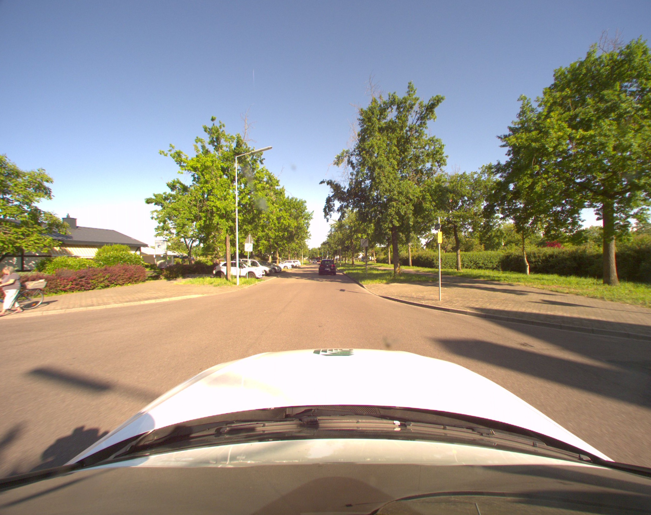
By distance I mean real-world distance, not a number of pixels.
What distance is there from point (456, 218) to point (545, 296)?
12.6 meters

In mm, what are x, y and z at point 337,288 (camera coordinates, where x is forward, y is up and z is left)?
(13646, -1794, -431)

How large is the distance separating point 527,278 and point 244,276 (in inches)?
766

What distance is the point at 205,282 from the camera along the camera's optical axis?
55.5 feet

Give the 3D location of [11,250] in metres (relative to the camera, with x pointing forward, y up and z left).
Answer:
(13.92, 0.29, 18.21)

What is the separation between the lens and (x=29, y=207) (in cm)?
1493

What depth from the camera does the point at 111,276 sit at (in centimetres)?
1425

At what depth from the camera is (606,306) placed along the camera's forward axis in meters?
7.36

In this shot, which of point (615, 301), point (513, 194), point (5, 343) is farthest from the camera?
point (513, 194)

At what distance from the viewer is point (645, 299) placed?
306 inches

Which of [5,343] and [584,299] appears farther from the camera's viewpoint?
[584,299]

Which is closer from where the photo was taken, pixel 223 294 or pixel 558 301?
pixel 558 301

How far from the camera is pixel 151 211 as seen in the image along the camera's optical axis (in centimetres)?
2744

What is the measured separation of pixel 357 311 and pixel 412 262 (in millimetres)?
36294

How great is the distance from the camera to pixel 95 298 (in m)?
11.1

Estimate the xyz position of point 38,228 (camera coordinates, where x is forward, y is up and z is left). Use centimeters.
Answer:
(1405, 159, 1685)

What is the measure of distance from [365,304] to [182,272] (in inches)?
753

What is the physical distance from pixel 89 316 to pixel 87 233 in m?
21.4

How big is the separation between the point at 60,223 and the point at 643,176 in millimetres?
27549

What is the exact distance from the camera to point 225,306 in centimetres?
871

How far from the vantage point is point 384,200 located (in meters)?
15.4

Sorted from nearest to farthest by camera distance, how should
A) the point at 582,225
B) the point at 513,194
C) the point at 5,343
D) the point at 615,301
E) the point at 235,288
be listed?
the point at 5,343 < the point at 615,301 < the point at 582,225 < the point at 513,194 < the point at 235,288

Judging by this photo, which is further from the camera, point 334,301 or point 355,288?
point 355,288
